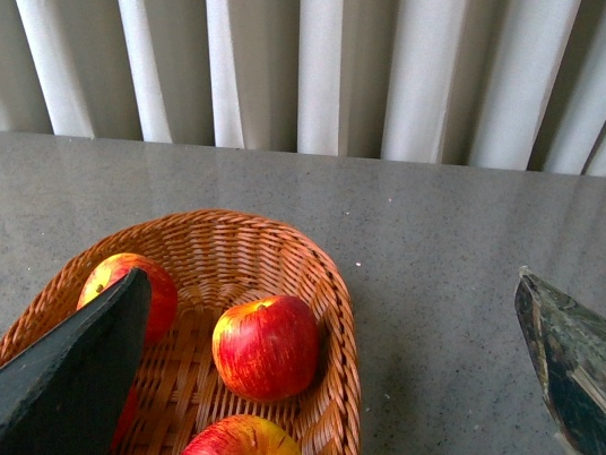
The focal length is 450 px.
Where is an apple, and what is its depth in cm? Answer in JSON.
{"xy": [267, 336], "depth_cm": 28.5}
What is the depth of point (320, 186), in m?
0.62
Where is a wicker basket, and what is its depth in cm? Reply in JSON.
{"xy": [226, 257], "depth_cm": 43.4}
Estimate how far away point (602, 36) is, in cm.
55.8
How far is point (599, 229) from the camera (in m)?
0.54
